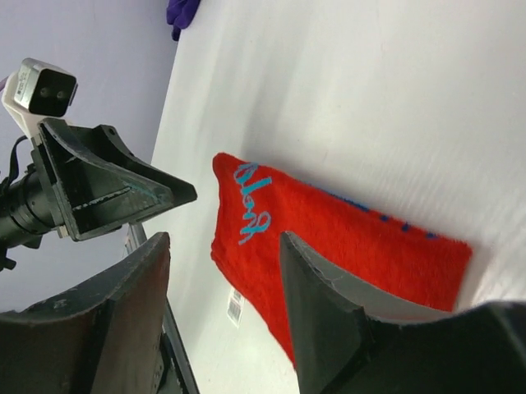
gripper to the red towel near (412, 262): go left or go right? right
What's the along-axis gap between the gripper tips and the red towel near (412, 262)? 13 mm
